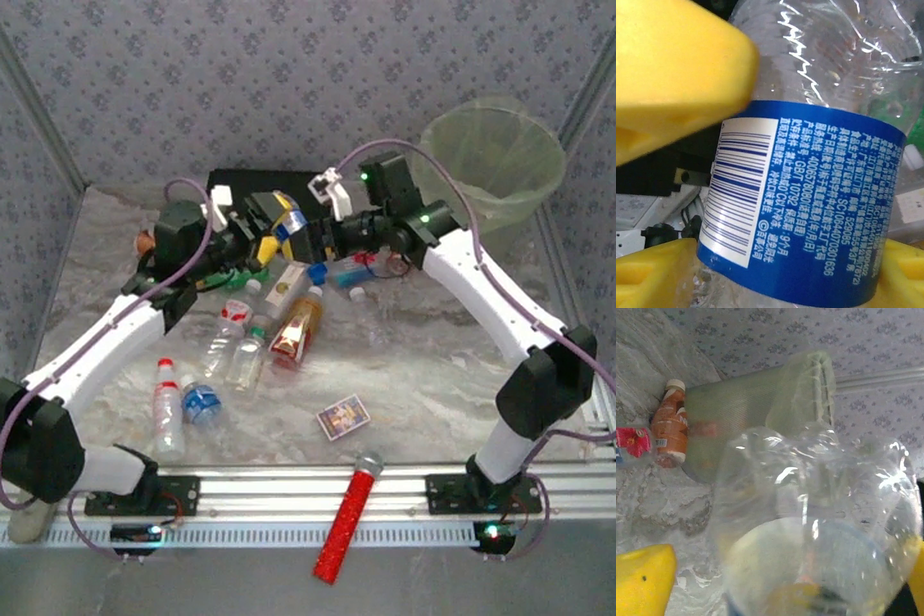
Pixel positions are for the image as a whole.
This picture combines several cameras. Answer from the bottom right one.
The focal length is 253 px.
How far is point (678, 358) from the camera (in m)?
0.508
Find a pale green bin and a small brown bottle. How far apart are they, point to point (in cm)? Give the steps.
Pale green bin: at (769, 404), depth: about 42.1 cm
Small brown bottle: at (670, 430), depth: about 39.8 cm
Gap across the image: about 16.3 cm
Depth gap = 42.1 - 39.8 = 2.3 cm
Total distance = sqrt(gap across the image^2 + depth gap^2) = sqrt(16.3^2 + 2.3^2) = 16.5 cm
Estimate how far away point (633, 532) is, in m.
0.377
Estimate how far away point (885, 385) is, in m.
0.748
